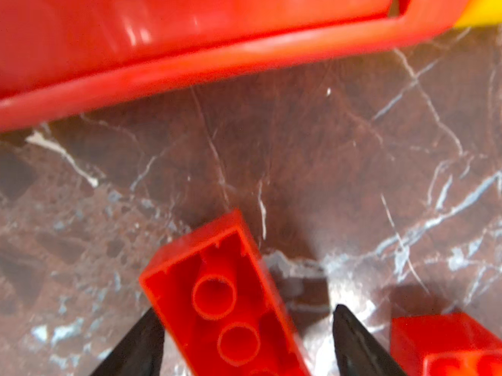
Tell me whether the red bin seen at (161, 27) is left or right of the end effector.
Left.

